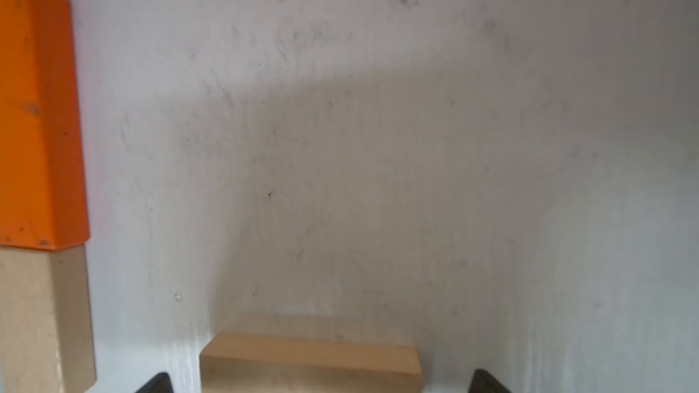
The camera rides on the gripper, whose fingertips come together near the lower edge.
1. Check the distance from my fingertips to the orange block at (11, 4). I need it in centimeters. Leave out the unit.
15.3
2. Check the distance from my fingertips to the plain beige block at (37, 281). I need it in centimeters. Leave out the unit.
10.8
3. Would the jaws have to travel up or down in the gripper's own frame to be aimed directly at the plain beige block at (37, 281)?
up
